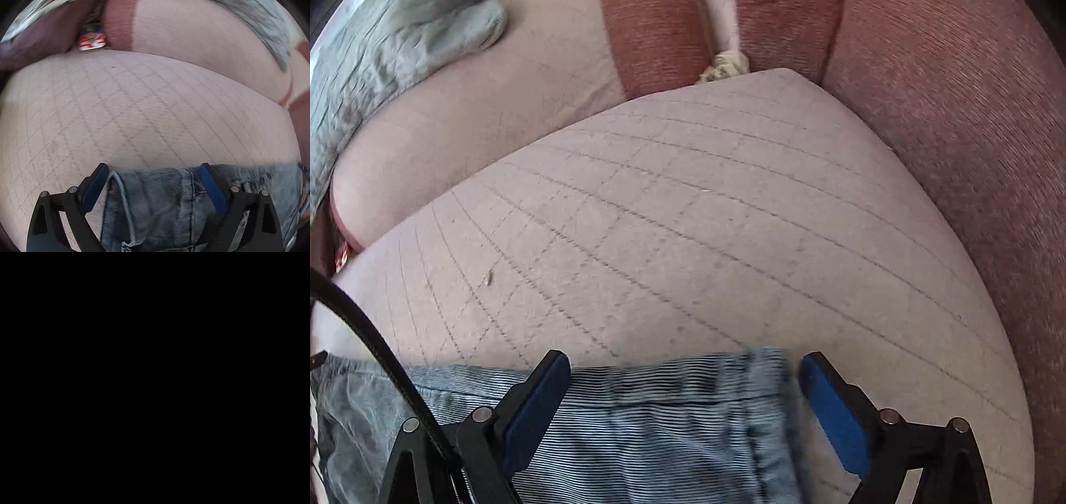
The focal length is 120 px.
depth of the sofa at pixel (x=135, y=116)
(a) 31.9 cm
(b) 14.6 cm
b
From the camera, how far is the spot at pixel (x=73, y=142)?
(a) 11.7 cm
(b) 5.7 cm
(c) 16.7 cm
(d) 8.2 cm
a
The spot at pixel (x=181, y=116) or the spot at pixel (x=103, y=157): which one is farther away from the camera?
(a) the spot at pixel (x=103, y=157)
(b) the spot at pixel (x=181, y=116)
b
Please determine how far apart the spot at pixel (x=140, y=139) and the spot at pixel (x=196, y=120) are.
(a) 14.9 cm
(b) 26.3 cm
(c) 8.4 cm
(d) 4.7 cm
c
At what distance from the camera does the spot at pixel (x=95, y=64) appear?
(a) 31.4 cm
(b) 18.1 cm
b
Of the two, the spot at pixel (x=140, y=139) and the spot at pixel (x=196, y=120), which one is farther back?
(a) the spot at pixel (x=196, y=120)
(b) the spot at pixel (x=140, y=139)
a
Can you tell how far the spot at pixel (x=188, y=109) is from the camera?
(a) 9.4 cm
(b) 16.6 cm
b
